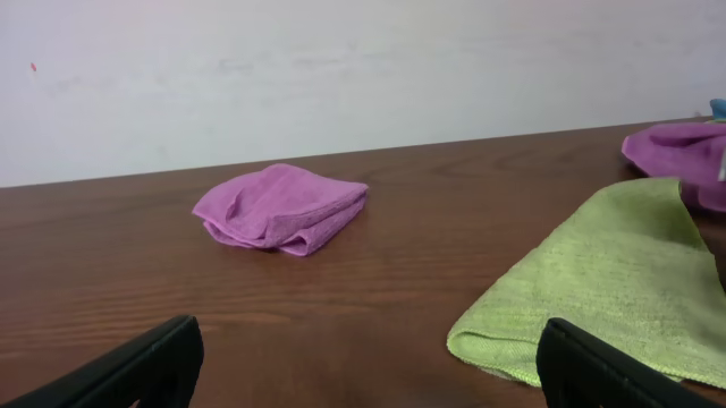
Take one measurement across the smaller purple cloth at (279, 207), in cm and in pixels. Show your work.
Actual size ≈ 18.0 cm
Endpoints: (203, 196), (351, 219)
Size in pixels = √((351 − 203)² + (219 − 196)²) = 150 px
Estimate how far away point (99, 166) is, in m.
0.62
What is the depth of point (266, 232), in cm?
38.7
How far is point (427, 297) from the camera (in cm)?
33.6
